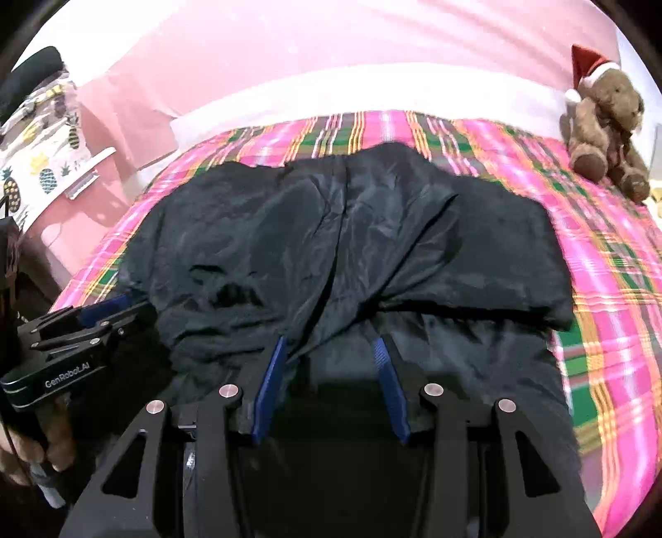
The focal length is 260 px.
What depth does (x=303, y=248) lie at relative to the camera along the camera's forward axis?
0.532 feet

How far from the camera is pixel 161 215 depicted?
23.9 cm

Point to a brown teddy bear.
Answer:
(608, 132)

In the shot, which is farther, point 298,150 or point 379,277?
point 298,150

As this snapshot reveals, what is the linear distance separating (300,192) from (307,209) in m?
0.02

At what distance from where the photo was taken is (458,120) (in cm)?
55.3

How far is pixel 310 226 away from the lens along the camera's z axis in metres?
0.16

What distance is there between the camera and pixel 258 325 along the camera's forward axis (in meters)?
0.16

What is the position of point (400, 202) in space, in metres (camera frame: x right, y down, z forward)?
(0.050, -0.053, 0.170)

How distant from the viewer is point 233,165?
290 millimetres

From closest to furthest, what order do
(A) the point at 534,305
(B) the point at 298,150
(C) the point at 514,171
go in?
(A) the point at 534,305 → (C) the point at 514,171 → (B) the point at 298,150

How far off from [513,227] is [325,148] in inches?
16.68

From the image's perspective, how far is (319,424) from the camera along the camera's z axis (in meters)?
0.12

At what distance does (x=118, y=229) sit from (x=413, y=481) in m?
0.64

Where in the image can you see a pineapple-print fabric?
[41,165]

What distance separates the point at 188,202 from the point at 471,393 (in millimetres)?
298

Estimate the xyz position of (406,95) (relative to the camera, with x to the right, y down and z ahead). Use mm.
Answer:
(220, -520, 565)

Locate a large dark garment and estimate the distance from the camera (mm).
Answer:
(331, 231), 162 mm

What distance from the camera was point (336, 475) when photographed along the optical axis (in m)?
0.10

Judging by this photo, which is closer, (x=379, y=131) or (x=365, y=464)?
(x=365, y=464)
